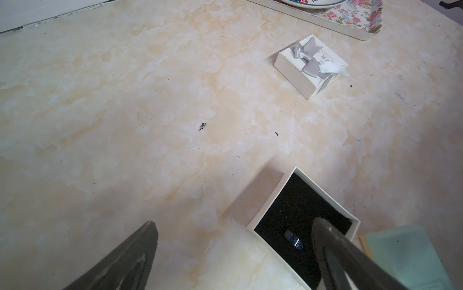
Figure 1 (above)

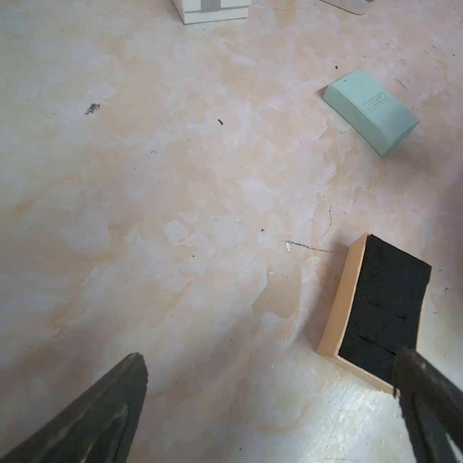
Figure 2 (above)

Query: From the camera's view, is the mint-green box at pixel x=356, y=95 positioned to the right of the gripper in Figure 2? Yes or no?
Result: yes
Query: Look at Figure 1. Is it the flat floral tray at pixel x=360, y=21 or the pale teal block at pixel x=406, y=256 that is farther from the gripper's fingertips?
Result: the flat floral tray
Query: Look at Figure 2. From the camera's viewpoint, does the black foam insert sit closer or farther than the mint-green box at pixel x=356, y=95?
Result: closer
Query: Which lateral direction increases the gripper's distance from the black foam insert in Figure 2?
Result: left
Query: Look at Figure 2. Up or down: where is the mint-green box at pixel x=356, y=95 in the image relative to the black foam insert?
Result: up
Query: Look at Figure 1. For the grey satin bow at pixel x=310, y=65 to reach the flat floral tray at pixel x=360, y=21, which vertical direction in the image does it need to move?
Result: up
